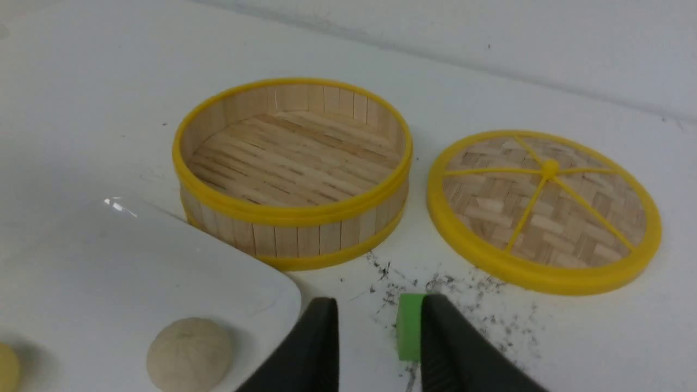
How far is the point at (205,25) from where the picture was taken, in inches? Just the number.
31.9

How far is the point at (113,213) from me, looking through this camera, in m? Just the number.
0.449

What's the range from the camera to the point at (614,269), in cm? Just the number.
41.4

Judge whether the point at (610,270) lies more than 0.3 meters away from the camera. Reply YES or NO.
YES

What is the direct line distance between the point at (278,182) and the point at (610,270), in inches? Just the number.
11.9

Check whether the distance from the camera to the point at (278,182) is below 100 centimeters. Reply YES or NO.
YES

